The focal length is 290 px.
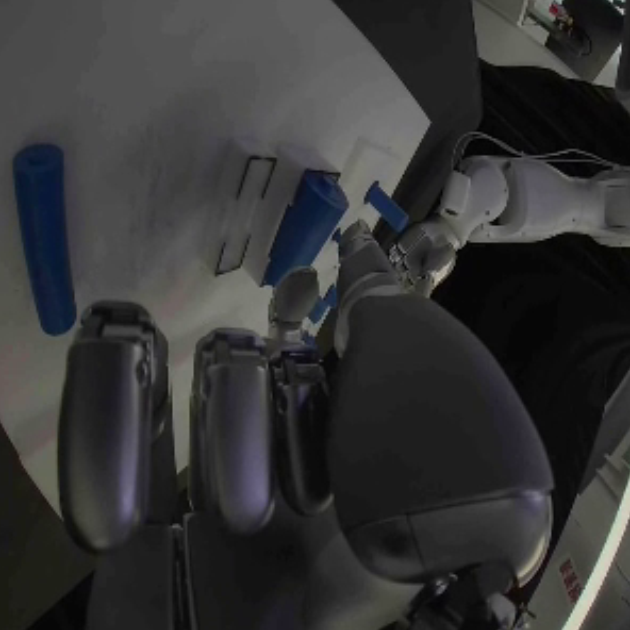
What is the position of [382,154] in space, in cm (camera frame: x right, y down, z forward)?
(5.9, -11.4, 23.4)

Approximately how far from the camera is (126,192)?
0.089 m

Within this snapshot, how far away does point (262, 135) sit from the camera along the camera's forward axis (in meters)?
0.127

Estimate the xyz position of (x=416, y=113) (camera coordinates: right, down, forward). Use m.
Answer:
(0.101, -0.164, 0.252)

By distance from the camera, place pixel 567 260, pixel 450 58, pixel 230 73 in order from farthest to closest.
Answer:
pixel 567 260 → pixel 450 58 → pixel 230 73

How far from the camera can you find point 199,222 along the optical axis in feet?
0.422

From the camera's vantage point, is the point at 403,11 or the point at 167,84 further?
the point at 403,11

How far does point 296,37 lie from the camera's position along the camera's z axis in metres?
0.103

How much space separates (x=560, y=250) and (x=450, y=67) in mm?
1040

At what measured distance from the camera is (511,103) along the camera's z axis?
0.993 m

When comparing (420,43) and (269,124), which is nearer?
(269,124)

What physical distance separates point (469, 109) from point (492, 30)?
1254 millimetres

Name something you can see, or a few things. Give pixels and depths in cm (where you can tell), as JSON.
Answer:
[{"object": "blue cylinder", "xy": [45, 237]}, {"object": "board", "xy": [147, 56], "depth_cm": 6.6}]

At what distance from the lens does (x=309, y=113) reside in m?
0.142

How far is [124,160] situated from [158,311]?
73mm

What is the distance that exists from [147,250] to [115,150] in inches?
1.66

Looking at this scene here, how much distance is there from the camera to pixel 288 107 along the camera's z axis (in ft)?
0.419

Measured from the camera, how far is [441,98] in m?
0.286
